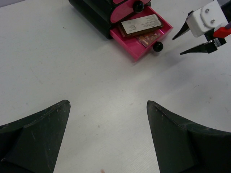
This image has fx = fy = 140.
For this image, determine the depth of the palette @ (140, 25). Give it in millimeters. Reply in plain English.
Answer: Relative to the camera, the palette @ (140, 25) sits at a depth of 425 millimeters.
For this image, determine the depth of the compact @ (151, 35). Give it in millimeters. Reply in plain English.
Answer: Relative to the camera, the compact @ (151, 35) sits at a depth of 454 millimeters.
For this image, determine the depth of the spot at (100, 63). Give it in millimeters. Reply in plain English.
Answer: Relative to the camera, the spot at (100, 63) sits at a depth of 417 millimeters.
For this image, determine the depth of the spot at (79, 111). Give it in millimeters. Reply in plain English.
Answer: Relative to the camera, the spot at (79, 111) sits at a depth of 362 millimeters.
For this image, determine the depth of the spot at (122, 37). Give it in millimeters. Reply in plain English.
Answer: Relative to the camera, the spot at (122, 37) sits at a depth of 445 millimeters.
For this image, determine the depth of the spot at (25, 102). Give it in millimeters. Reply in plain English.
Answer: Relative to the camera, the spot at (25, 102) sits at a depth of 358 millimeters.
